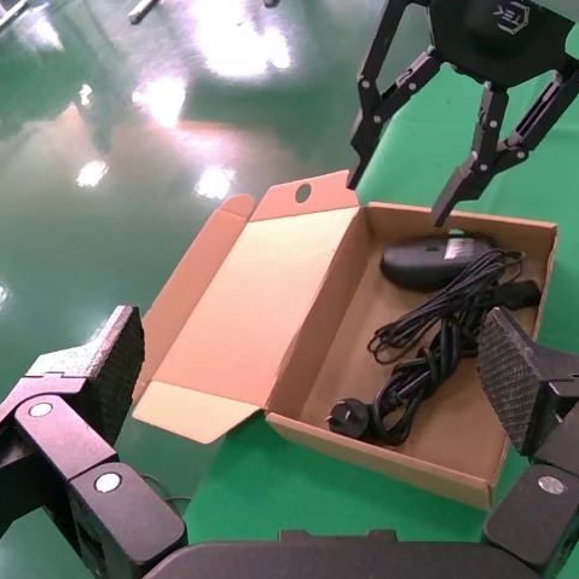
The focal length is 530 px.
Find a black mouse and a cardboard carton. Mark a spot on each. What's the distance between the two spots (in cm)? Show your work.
Black mouse: at (426, 260), depth ≈ 49.0 cm
Cardboard carton: at (276, 301), depth ≈ 52.1 cm
Offset across the image ≈ 14.5 cm
Depth offset = 52.1 − 49.0 = 3.1 cm
Distance = √(offset across the image² + depth offset²) = √(14.5² + 3.1²) = 14.8 cm
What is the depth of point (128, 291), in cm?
68.3
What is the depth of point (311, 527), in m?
0.422
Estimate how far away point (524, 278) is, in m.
0.474
